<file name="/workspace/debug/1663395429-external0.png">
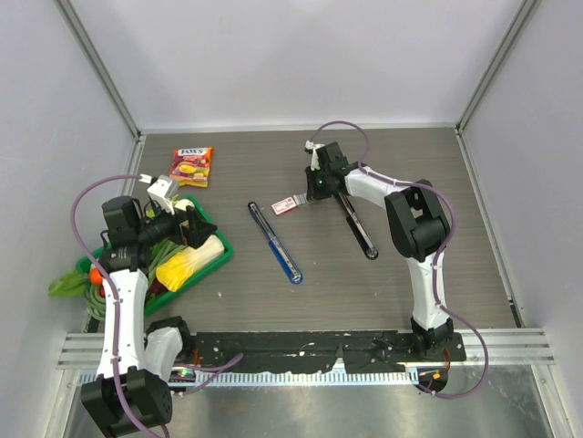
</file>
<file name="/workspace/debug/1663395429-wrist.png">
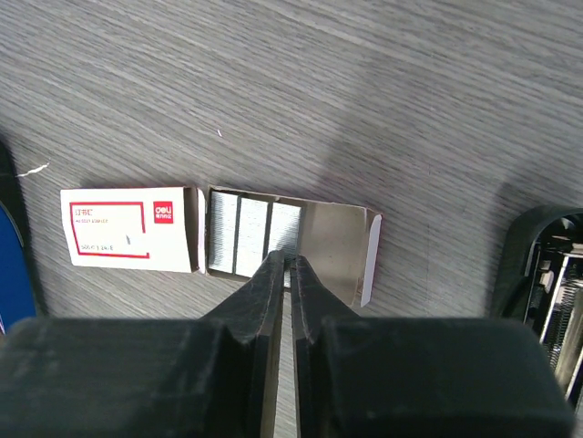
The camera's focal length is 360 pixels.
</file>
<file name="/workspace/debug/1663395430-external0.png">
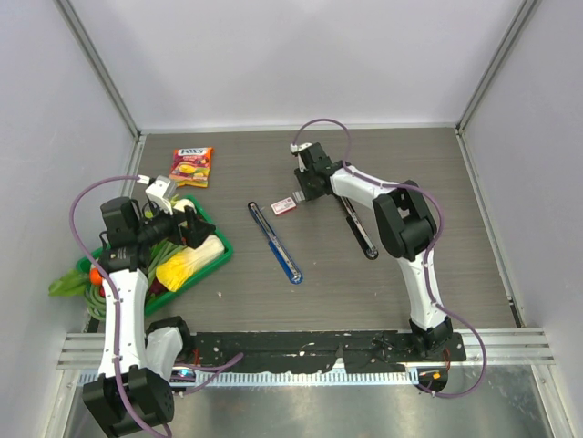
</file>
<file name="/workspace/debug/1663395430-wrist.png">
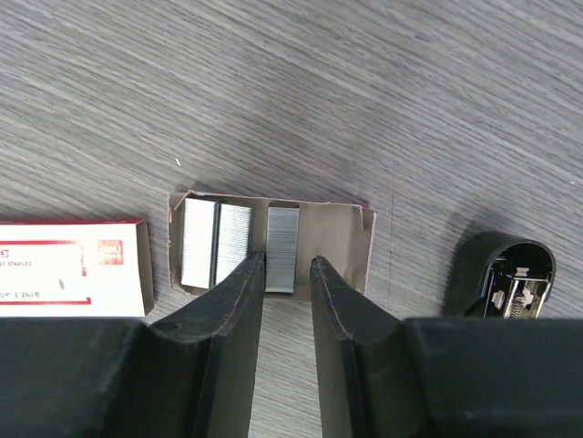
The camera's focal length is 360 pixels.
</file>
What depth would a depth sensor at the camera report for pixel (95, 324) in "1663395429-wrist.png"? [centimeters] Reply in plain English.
The depth is 3.4 cm.
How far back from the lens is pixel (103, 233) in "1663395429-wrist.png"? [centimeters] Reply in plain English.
It's roughly 16.9 cm from the lens.
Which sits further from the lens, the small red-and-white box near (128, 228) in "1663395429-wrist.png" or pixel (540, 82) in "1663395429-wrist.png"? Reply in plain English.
The small red-and-white box near (128, 228) in "1663395429-wrist.png", by depth.
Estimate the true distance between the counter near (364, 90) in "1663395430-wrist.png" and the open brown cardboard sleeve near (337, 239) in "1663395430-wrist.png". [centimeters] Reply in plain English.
Best guess: 5.9 cm.
